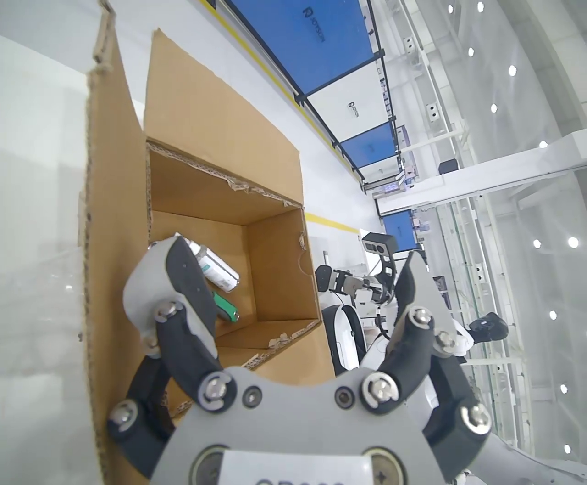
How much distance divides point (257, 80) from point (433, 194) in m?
5.178

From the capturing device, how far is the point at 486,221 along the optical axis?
239.04 inches

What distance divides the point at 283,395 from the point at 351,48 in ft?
10.244

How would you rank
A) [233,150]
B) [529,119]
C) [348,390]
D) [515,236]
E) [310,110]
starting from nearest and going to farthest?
[348,390] → [233,150] → [310,110] → [529,119] → [515,236]

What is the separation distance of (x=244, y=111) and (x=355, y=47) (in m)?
2.824

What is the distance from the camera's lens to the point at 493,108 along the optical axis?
17.561 ft

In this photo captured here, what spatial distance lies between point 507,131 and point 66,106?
315.20 inches

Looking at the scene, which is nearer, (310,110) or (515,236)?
(310,110)

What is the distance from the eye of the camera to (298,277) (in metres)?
0.443

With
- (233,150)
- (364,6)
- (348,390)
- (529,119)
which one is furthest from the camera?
(529,119)

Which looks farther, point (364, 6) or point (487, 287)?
point (487, 287)

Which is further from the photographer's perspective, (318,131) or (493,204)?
(493,204)

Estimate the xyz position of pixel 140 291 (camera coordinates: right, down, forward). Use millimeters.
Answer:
(-60, 19, 81)

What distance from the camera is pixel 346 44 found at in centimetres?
221.5

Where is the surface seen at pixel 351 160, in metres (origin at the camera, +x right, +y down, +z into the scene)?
(1.141, -1.765, 4.742)

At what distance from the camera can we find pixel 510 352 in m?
5.650

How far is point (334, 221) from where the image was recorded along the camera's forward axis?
3.262 metres

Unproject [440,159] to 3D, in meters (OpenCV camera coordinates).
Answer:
(3.863, -2.270, 5.889)

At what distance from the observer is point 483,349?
6176 mm

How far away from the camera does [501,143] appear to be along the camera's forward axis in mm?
5325

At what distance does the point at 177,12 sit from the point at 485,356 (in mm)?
9326

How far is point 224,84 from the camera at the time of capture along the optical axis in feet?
0.903

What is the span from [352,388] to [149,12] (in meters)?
1.903
